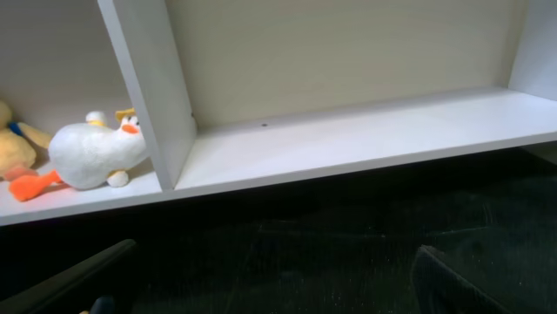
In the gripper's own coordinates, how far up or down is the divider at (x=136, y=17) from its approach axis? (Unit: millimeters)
The up/down move of the end effector in its own frame that lines it up with the divider at (x=136, y=17) is 65 millimeters up.
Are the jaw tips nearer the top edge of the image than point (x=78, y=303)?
Yes.
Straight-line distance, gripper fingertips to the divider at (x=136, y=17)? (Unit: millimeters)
Distance is 266 millimeters.
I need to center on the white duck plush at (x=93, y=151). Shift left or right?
Looks like left.
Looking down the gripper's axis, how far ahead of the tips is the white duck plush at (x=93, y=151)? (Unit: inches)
7.5 inches or so.
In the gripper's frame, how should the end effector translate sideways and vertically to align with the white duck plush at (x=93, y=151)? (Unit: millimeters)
It's 197 millimeters left and 60 millimeters down in the gripper's frame.
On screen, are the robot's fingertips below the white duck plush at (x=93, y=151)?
Yes.
